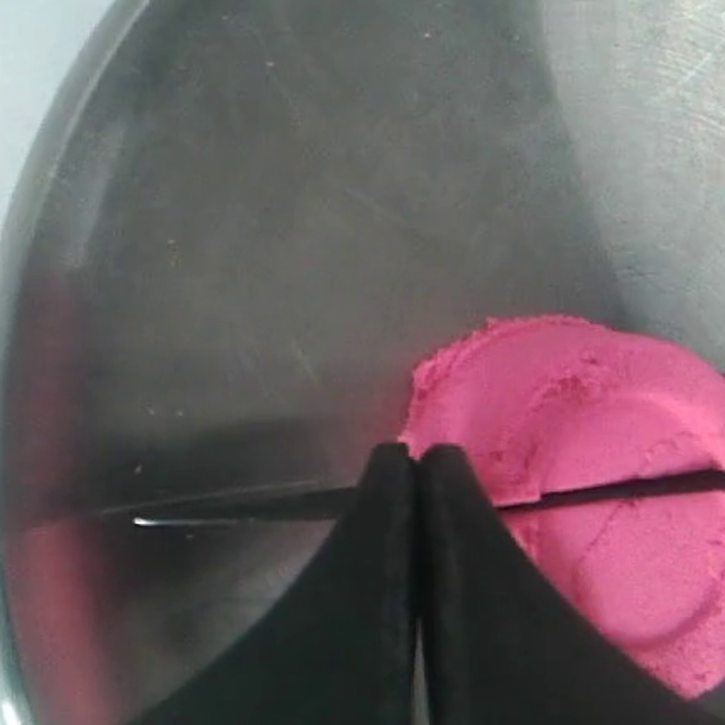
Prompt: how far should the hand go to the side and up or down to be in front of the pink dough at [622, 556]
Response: right 3.3 cm, then down 1.8 cm

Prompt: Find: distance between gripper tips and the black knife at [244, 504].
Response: 3.9 cm

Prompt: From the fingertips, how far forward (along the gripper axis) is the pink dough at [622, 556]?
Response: 1.2 cm

